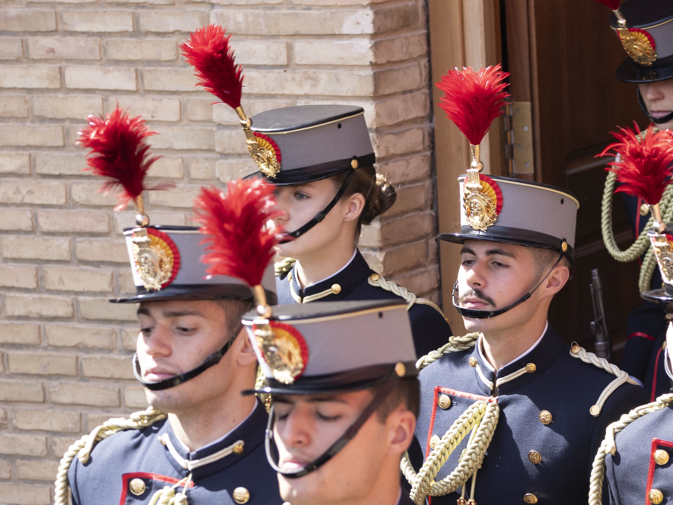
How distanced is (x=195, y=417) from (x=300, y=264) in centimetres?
210

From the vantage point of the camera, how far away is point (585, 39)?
9750 millimetres

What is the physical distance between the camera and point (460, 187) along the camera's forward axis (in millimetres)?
6382

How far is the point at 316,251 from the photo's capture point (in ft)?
23.6

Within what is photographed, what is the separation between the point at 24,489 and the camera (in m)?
9.44

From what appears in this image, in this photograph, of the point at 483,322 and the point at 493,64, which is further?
the point at 493,64

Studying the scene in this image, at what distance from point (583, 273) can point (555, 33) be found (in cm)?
123

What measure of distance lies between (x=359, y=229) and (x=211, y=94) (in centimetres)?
143

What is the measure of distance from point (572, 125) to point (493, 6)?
125cm

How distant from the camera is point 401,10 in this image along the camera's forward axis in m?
8.24

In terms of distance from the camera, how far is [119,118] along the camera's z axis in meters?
5.29

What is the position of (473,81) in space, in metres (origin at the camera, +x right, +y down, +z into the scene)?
(0.40, -0.50, 6.25)

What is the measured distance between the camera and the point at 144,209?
617 centimetres

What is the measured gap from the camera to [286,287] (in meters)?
7.62

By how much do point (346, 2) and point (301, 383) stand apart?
3969mm

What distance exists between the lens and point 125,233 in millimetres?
5430

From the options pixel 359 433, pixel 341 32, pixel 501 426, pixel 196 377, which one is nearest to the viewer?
pixel 359 433

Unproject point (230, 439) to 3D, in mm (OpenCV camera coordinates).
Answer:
(-263, 465, 5311)

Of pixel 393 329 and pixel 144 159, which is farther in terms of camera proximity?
pixel 144 159

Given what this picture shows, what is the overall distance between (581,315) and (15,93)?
2.79 metres

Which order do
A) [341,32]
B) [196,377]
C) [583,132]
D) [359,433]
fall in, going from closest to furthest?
1. [359,433]
2. [196,377]
3. [341,32]
4. [583,132]

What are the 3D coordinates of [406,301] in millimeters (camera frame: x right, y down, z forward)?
(240, 168, 7310)

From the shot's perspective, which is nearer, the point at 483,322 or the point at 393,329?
the point at 393,329
